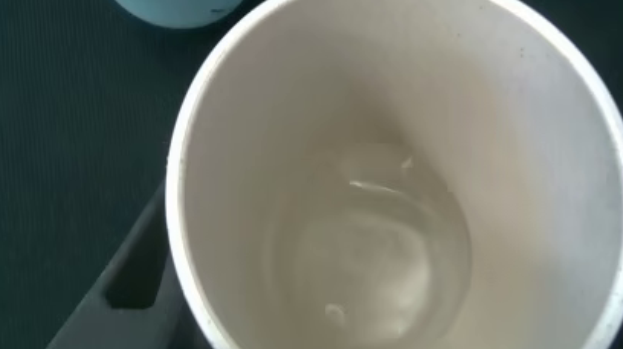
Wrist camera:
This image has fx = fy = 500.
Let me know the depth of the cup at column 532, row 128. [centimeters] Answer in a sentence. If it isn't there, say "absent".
The camera is 9.4 centimetres from the cup at column 532, row 128.
